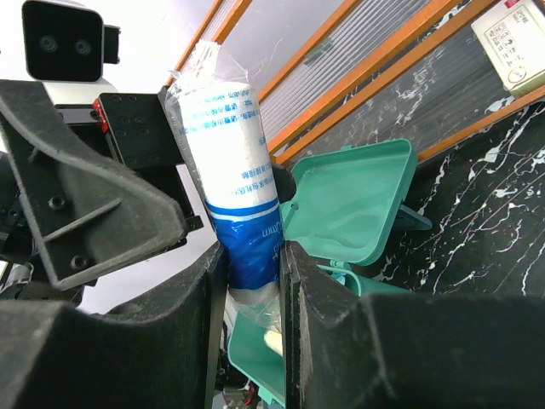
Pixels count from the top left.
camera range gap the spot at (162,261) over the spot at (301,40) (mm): 123
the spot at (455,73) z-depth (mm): 447
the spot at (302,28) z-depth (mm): 659
